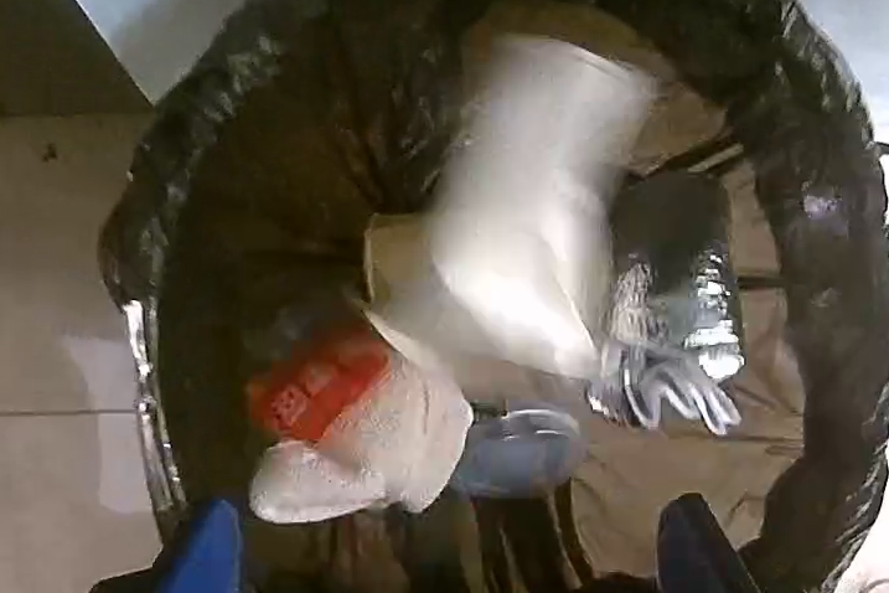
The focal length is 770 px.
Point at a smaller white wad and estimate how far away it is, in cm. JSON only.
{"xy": [377, 455], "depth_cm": 23.7}
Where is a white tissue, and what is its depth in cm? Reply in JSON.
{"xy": [526, 220], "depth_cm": 23.6}
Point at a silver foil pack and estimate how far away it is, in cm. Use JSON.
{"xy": [668, 294], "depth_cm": 27.1}
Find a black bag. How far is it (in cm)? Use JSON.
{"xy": [836, 182], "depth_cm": 24.0}
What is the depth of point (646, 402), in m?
0.264
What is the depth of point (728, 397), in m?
0.277
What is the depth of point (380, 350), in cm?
24.4
